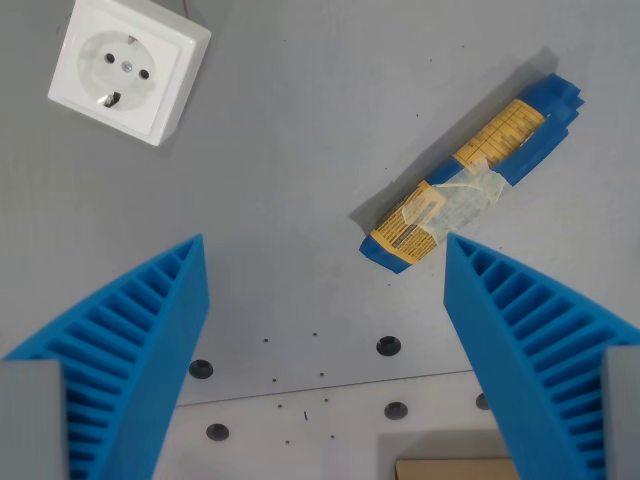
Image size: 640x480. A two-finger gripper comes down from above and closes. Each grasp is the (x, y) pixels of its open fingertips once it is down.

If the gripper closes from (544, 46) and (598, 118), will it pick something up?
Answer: No

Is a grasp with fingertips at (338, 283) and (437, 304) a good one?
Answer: No

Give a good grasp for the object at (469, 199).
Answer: [[390, 180], [533, 174]]

